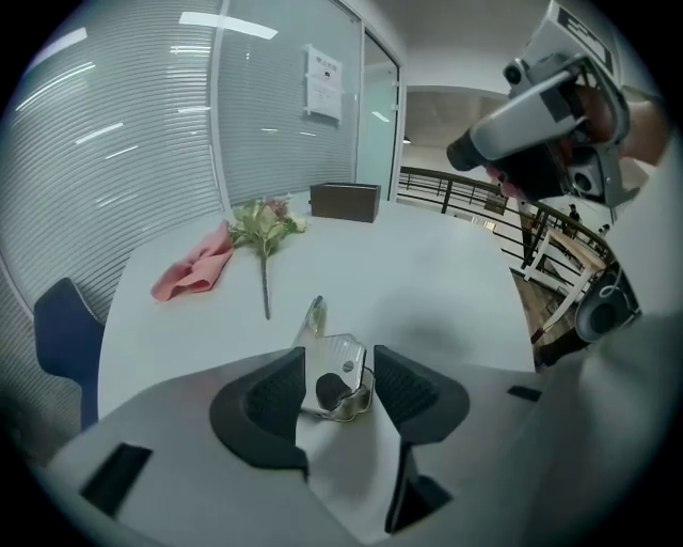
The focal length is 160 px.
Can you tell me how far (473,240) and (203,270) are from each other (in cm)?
63.8

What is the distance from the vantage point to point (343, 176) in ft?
3.92

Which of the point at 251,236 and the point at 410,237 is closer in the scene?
the point at 251,236

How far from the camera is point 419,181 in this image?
277.2cm

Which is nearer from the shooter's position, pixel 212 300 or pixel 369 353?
pixel 369 353

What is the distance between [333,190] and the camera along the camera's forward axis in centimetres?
43.6

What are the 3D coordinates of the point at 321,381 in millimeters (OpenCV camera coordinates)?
(-12, 69, 89)

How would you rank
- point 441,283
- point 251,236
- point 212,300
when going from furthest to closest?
point 251,236 > point 441,283 > point 212,300

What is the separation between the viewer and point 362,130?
3.629 feet

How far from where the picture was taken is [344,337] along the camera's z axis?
0.12 metres

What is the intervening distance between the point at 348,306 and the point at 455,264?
0.773 feet

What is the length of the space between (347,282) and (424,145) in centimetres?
432.5

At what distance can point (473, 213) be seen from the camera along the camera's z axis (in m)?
2.22

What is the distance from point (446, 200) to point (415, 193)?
1.02 metres

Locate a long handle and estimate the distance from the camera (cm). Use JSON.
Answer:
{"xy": [339, 354], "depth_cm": 10.0}

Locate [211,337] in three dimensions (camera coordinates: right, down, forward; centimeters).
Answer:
(-14.8, 7.4, 14.7)

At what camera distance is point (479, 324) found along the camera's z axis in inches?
6.45

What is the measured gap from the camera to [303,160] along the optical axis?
858 mm
